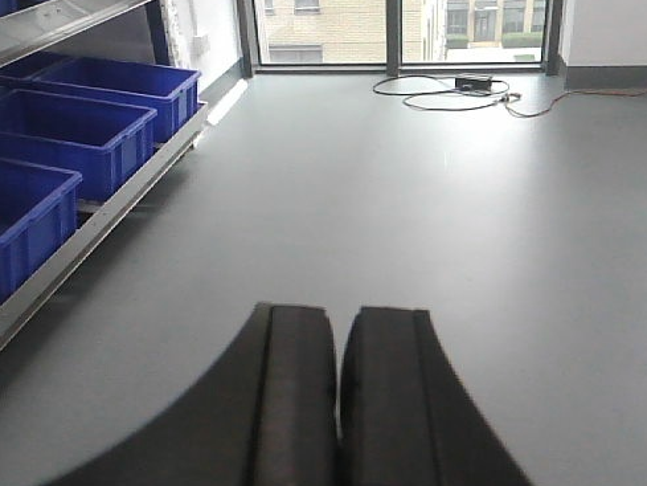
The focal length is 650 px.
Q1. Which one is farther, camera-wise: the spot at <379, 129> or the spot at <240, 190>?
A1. the spot at <379, 129>

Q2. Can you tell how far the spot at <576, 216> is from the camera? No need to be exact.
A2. 2.0 m

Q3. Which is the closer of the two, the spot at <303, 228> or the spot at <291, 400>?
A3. the spot at <291, 400>

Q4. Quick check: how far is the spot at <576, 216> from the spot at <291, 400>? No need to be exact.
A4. 2.0 m

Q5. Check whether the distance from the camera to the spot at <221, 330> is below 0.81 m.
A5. no

